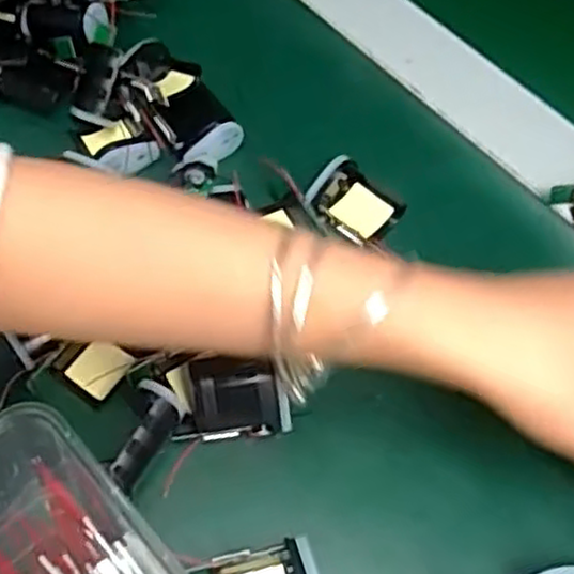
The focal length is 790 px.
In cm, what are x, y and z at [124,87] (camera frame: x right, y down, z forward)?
(-8.8, -10.9, 41.6)

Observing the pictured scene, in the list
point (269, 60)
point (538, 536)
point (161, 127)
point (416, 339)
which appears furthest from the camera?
point (269, 60)

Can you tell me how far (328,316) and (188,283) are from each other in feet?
0.154

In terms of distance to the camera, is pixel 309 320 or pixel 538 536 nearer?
pixel 309 320

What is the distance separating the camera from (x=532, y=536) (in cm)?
33.1

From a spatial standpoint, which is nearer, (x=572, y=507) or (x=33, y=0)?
(x=572, y=507)

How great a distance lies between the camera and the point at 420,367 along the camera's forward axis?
0.870 ft

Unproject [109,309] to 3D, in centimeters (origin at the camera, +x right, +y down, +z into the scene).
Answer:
(-6.0, 0.7, 25.9)

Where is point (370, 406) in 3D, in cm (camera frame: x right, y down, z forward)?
(3.7, 5.3, 35.9)

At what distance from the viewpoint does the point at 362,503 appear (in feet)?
1.123

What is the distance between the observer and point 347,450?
0.351 m

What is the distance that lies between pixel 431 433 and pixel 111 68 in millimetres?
238

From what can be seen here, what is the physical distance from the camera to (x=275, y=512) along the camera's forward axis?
33.9 cm

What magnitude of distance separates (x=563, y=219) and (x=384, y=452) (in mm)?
152

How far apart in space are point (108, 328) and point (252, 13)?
30.0 centimetres

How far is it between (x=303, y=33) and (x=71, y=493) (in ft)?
1.014

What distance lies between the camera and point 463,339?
261mm

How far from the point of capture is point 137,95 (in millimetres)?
419

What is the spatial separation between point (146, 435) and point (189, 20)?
307 mm

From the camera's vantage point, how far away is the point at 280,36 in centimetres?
49.4

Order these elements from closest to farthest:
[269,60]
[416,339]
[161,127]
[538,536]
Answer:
[416,339]
[538,536]
[161,127]
[269,60]

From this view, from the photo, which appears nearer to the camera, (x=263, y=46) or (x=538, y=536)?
(x=538, y=536)

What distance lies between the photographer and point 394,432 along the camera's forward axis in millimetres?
354
